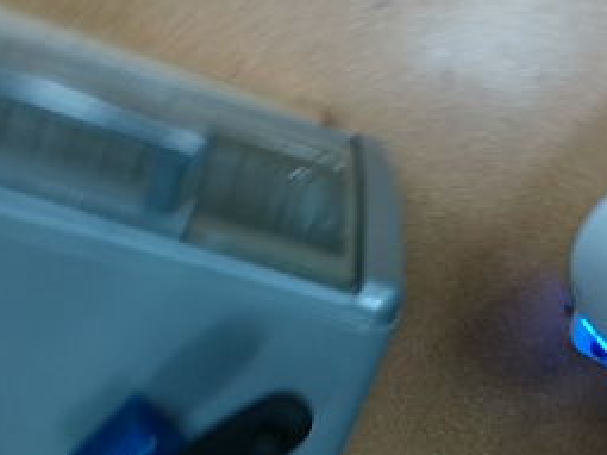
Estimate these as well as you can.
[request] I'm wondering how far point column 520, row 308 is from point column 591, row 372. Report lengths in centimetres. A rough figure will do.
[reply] 8 cm
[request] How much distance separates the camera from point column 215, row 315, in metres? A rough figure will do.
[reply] 0.31 m
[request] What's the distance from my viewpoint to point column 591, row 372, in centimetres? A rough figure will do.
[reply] 59 cm
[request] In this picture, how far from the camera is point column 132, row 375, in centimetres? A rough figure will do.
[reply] 32 cm
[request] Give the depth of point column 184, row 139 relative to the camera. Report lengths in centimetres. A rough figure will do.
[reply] 27 cm
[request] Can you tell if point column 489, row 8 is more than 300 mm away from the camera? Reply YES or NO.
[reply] YES
